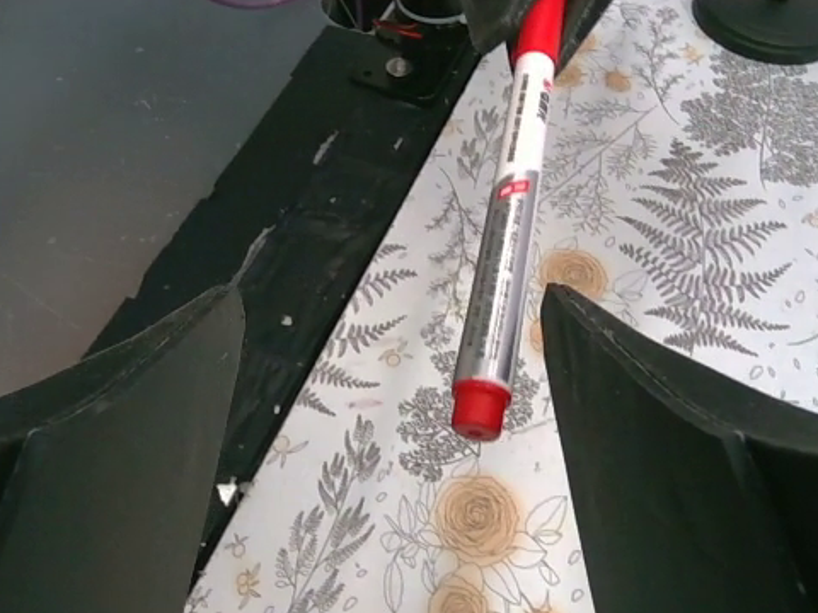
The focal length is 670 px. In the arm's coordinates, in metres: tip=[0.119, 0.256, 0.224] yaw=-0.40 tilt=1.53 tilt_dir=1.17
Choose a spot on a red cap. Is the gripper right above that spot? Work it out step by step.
Red cap: pixel (483, 401)
Where the gripper would land: (404, 527)
Offset right in the picture ~ 0.016 m
Offset up in the picture ~ -0.032 m (as if seen from straight overhead; perspective puts the point's pixel above the landing spot)
Picture right, in the arm's axes = (cos(yaw), sin(yaw)) = (cos(-0.40), sin(-0.40)) = (0.921, -0.389)
Picture up, in the arm's axes = (-sin(yaw), cos(yaw)) = (0.389, 0.921)
Move = offset right * picture right + offset up * picture up = 0.016 * (0.921, -0.389) + (-0.032) * (0.389, 0.921) = (0.002, -0.036) m
Target = tip + move = (0.119, 0.256) + (0.002, -0.036) = (0.121, 0.220) m
Length of the move = sqrt(0.002**2 + (-0.036)**2) = 0.036 m
Lined up (within 0.02 m)? 0.036 >= 0.02, so no
